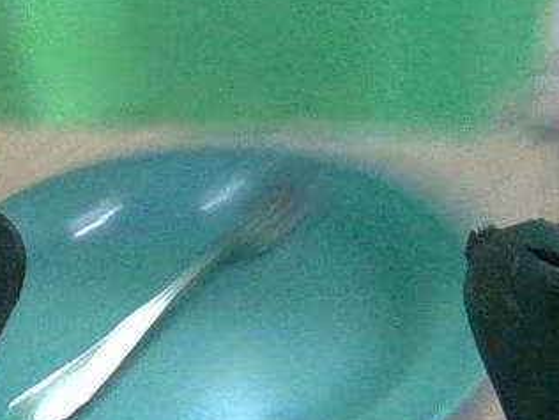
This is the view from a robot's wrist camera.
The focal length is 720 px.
Can you tell me whether pixel (269, 413) or pixel (121, 194) is closer to the camera?
A. pixel (121, 194)
B. pixel (269, 413)
Answer:
B. pixel (269, 413)
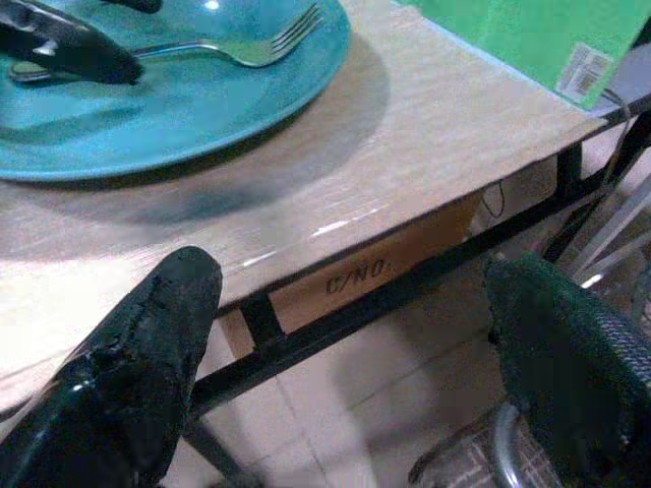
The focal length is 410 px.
Can you tell me whether pixel (118, 87) or pixel (186, 290) is closer to the camera?
A. pixel (118, 87)
B. pixel (186, 290)
Answer:
B. pixel (186, 290)
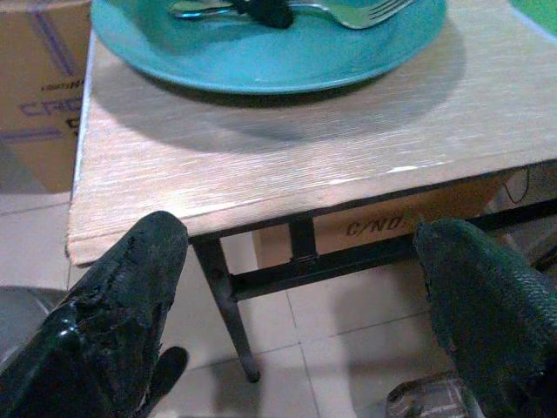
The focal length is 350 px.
Can you tell me whether pixel (143, 196) or pixel (447, 226) is closer to the camera?
A. pixel (143, 196)
B. pixel (447, 226)
Answer:
B. pixel (447, 226)
